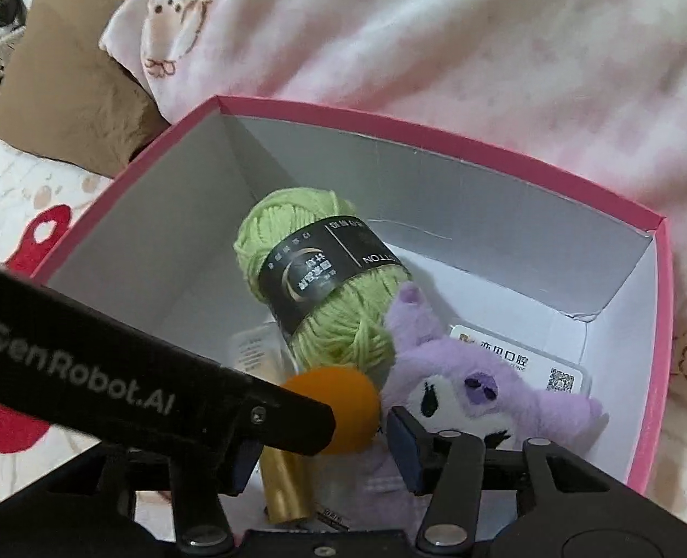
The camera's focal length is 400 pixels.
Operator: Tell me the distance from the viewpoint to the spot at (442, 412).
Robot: 6 in
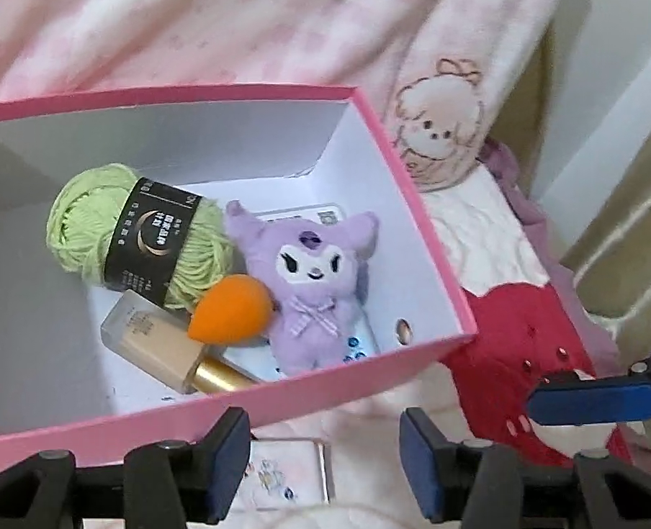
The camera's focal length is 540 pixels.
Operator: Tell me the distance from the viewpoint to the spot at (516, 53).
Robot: 17 in
